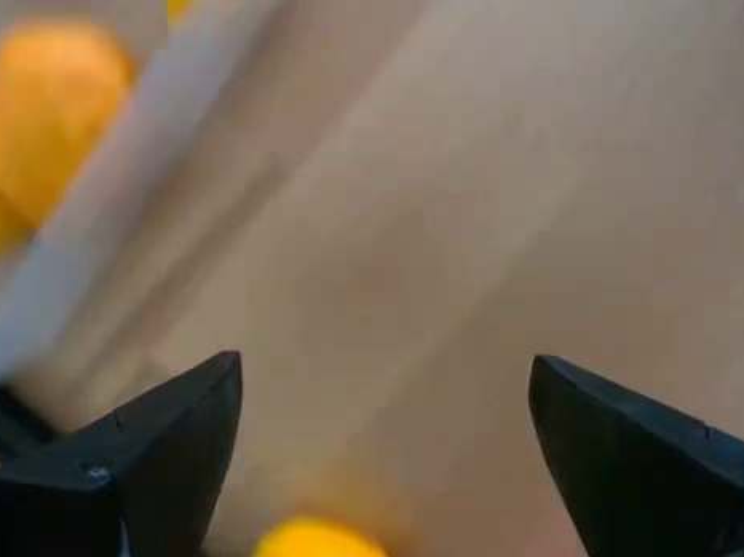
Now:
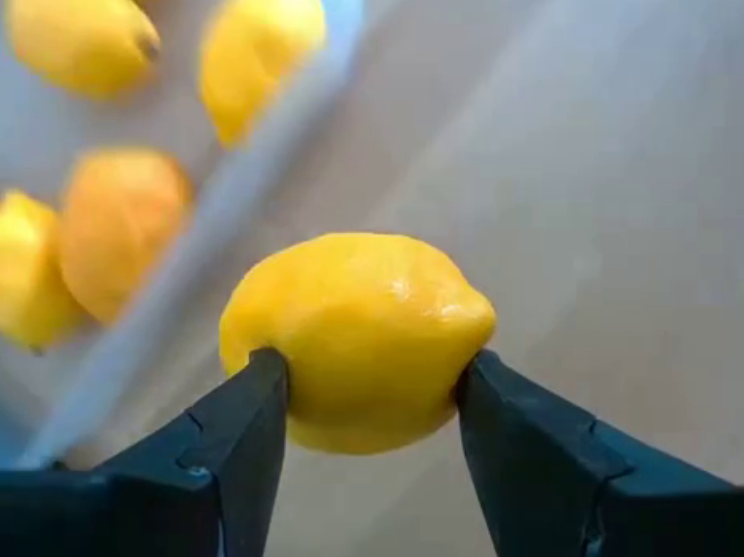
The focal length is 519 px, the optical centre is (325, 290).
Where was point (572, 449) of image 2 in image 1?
on the gripper
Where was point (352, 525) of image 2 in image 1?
[318, 441]
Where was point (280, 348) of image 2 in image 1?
moved
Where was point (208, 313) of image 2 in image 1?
[162, 221]
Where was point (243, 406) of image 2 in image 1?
on the gripper
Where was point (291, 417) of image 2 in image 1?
moved
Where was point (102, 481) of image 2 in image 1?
on the gripper
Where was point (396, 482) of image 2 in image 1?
[364, 397]
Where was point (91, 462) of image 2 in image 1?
[41, 381]
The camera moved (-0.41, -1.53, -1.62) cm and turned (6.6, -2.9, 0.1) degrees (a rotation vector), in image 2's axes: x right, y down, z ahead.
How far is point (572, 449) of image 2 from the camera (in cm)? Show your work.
In image 1: it moves with the camera, so can't triangulate
Depth by eye ≈ 6.6 cm
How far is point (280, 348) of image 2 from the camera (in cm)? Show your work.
In image 1: it moved, so can't triangulate
Depth by eye ≈ 10.5 cm
